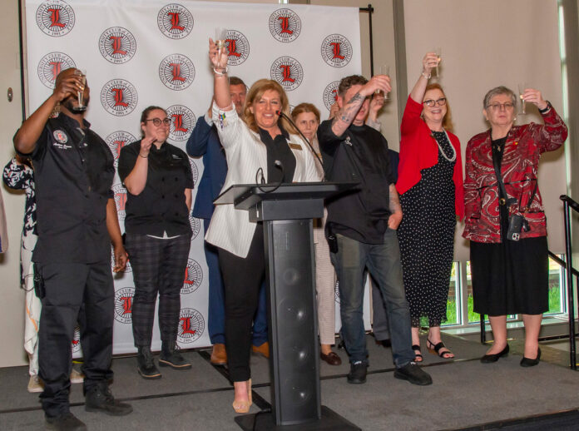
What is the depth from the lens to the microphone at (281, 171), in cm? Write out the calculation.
Edges: (277, 159), (283, 182)
Actual span parallel to the image plane ≈ 8.6 cm
Span in pixels = √((283 − 277)² + (182 − 159)²) = 24 px
Focal length ≈ 580 px
Distance from the camera = focal length × actual span ÷ span in pixels = 580 × 8.6 ÷ 24 = 207.8 cm
